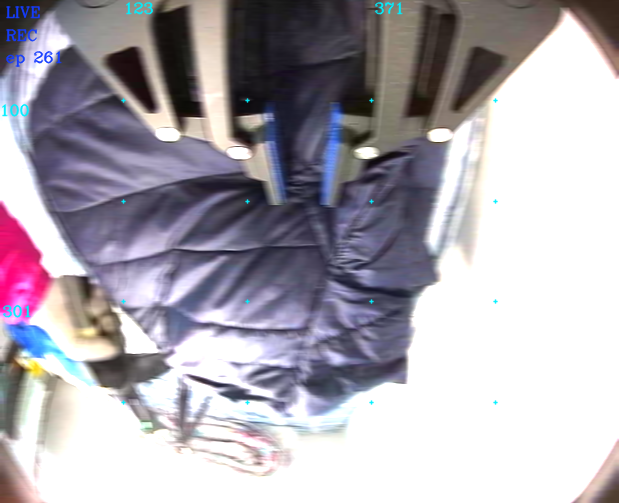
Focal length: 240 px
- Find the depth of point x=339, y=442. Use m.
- Looks like 1.017 meters.
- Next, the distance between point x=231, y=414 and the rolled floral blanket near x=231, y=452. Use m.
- About 0.214 meters, straight-line.
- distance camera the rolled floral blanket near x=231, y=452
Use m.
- The rolled floral blanket near x=231, y=452 sits about 0.703 meters away.
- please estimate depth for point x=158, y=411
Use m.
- Depth: 0.806 meters.
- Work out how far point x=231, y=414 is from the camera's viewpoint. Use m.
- Its depth is about 0.730 meters.
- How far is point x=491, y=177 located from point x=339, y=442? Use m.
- Close to 1.387 meters.
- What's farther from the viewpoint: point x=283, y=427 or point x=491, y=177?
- I'd go with point x=283, y=427.
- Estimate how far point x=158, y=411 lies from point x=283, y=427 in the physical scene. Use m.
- Around 0.626 meters.
